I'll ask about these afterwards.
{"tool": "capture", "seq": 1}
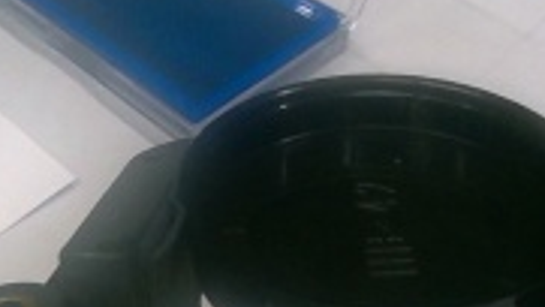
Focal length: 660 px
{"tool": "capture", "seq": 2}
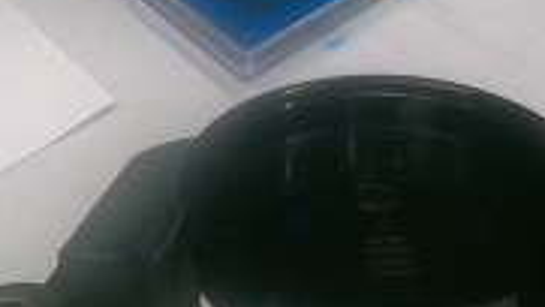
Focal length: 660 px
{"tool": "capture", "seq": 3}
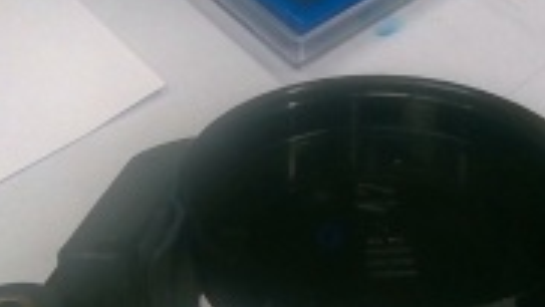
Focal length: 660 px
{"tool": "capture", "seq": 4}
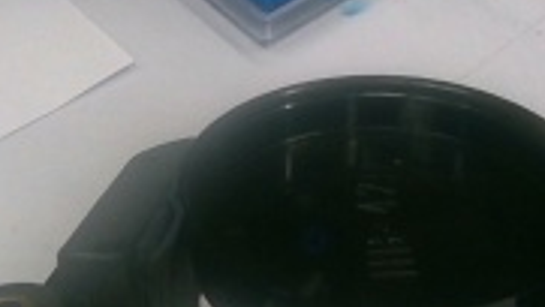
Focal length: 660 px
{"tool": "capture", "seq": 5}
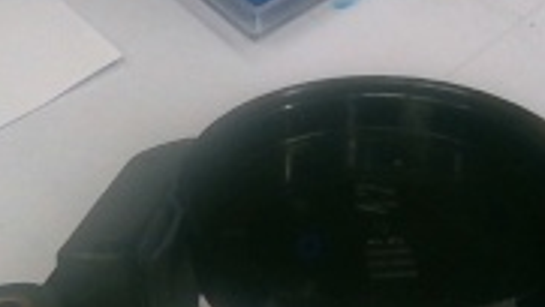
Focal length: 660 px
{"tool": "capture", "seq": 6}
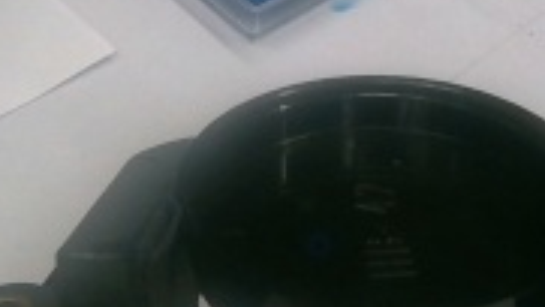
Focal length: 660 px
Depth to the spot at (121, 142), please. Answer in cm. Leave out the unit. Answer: 18.0
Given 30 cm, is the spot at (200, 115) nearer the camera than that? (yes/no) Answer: yes
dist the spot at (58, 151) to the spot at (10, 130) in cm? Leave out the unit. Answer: 1.4
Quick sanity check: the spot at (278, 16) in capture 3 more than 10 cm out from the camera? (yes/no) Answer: yes
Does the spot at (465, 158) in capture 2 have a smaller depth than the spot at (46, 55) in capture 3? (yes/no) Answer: yes
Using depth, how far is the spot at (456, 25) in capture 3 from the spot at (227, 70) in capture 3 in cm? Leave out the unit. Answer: 8.3
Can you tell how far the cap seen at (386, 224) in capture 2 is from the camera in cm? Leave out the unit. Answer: 8.5
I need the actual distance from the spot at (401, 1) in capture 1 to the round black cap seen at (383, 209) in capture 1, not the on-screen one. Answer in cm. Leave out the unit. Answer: 23.8
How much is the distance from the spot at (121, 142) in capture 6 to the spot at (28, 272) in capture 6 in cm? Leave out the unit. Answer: 4.2
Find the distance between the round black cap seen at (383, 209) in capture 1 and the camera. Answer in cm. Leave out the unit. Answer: 8.7
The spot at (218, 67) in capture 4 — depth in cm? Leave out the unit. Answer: 20.9
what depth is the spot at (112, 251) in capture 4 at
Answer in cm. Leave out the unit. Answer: 7.2
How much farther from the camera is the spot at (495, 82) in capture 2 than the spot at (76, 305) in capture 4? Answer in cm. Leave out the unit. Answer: 15.4
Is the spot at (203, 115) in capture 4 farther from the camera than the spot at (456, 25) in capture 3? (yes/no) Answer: no
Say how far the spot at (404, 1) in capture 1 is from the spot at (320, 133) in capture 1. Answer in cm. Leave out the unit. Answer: 23.1
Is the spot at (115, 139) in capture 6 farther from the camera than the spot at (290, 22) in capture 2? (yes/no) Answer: no
